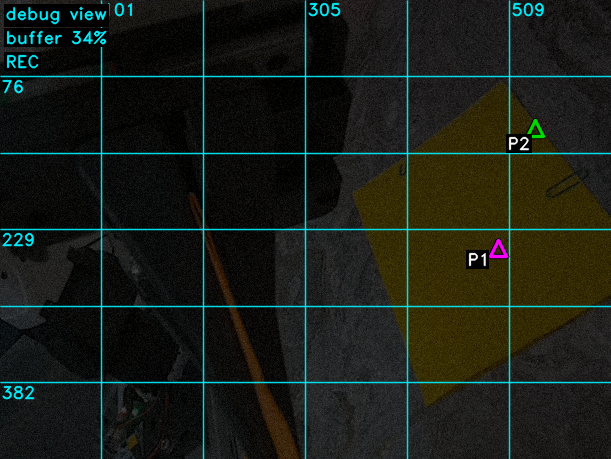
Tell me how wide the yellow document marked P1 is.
Around 0.152 meters across.
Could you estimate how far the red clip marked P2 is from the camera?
Maybe 0.431 meters.
